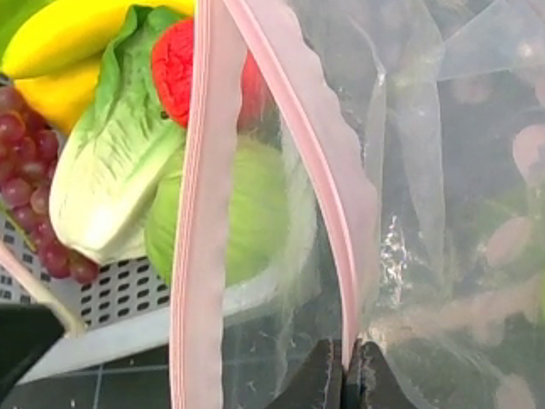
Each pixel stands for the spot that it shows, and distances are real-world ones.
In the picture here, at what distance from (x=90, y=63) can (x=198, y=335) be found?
345 mm

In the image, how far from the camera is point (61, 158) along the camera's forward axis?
0.45 metres

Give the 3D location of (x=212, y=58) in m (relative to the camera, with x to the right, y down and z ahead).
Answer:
(-0.012, -0.029, 0.140)

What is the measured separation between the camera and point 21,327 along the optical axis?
0.756ft

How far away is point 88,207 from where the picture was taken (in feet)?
1.38

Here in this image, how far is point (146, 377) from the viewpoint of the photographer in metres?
0.44

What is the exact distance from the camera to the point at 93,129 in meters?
0.44

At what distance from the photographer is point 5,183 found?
0.46m

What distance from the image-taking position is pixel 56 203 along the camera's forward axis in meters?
0.44

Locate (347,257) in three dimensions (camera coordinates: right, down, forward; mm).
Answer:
(14, 10, 122)

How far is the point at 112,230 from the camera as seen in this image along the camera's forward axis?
0.41 meters

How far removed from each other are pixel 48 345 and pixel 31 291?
221mm

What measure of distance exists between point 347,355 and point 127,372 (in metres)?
0.35

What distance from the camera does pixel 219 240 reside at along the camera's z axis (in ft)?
0.49

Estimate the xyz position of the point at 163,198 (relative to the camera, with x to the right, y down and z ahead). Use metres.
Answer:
(-0.061, -0.002, 0.393)
